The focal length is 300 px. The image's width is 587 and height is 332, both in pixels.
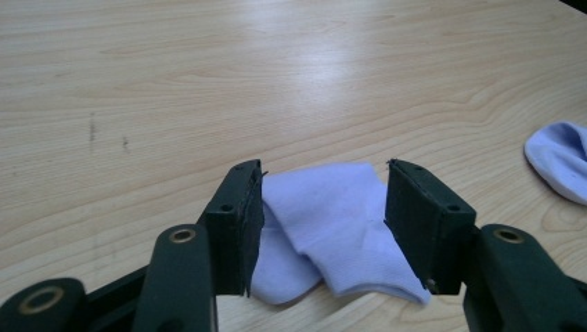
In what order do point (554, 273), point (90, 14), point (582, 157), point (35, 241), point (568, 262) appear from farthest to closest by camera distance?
point (90, 14) > point (582, 157) > point (568, 262) > point (35, 241) > point (554, 273)

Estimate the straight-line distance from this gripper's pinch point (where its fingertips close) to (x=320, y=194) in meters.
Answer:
0.069

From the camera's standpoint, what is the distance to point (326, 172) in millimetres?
196

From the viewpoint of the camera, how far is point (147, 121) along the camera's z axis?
0.224 m

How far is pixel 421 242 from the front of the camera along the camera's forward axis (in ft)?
0.265

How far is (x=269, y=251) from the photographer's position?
16.6cm

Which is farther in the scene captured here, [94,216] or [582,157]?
[582,157]

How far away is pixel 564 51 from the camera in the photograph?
0.360 meters

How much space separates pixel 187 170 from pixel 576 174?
11.42 inches

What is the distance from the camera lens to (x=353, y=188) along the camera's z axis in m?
0.195

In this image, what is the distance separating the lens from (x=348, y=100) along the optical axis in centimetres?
26.2

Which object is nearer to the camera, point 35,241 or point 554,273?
point 554,273

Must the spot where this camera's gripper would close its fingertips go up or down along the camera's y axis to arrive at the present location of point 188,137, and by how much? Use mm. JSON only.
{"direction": "up", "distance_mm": 28}

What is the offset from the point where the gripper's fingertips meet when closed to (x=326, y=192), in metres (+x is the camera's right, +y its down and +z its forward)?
(0.010, 0.009, 0.072)

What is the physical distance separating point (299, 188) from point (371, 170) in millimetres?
59

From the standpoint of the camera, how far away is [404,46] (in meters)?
0.329

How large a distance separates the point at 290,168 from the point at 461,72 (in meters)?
0.224

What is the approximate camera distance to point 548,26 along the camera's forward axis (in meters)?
0.400

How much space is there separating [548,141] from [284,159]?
0.225 metres

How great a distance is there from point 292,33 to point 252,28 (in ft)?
0.141

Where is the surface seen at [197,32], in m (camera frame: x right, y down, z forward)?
(-0.097, -0.135, 0.302)

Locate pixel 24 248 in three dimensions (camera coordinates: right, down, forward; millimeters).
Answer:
(-144, 44, 160)

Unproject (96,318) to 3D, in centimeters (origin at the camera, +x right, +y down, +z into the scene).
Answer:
(-4.0, 3.1, 6.0)

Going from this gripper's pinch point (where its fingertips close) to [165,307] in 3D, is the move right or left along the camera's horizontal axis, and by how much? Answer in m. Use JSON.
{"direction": "left", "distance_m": 0.031}

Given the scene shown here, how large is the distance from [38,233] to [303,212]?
0.485ft

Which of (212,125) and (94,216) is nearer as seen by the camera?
(94,216)

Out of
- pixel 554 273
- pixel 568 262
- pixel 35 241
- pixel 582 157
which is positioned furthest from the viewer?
pixel 582 157
